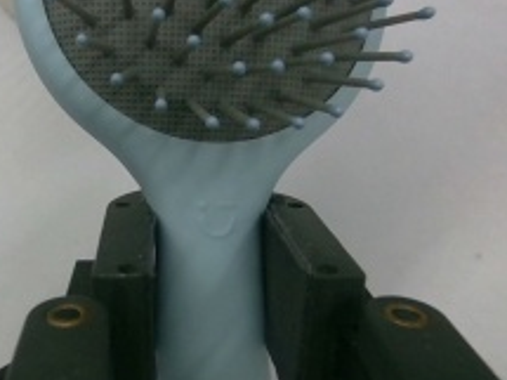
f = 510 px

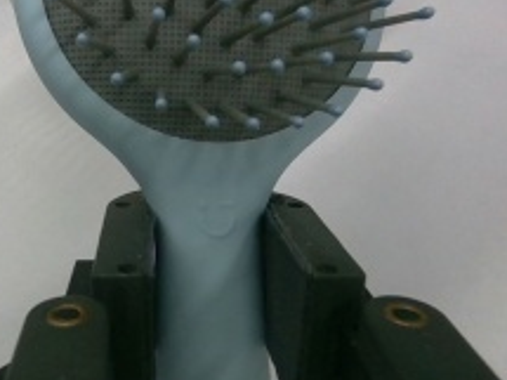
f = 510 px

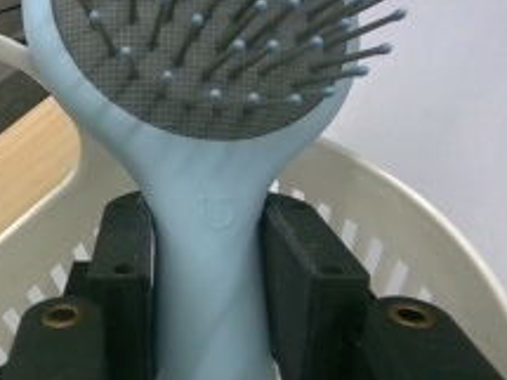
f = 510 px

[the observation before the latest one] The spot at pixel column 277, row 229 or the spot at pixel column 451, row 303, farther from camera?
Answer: That's the spot at pixel column 451, row 303.
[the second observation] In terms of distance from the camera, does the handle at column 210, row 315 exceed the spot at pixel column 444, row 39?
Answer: no
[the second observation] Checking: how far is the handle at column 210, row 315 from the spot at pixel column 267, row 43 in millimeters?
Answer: About 47 millimetres, straight-line.
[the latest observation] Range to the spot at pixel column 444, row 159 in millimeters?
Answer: Looks like 281 millimetres.
